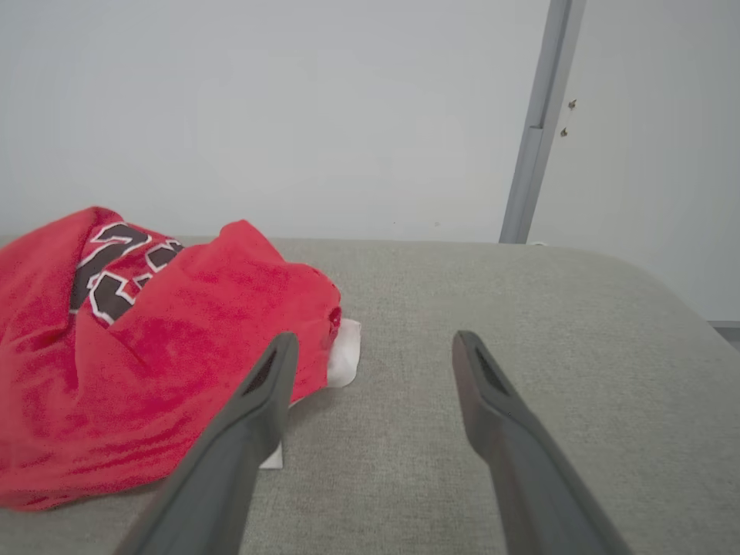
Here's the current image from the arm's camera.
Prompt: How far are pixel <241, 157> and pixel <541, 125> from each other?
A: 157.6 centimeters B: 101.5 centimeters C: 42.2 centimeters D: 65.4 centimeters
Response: C: 42.2 centimeters

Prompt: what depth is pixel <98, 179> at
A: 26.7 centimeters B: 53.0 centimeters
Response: B: 53.0 centimeters

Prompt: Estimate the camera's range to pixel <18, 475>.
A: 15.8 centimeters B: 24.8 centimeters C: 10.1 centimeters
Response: A: 15.8 centimeters

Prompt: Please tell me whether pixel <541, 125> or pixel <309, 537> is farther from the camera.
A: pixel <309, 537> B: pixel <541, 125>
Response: B: pixel <541, 125>

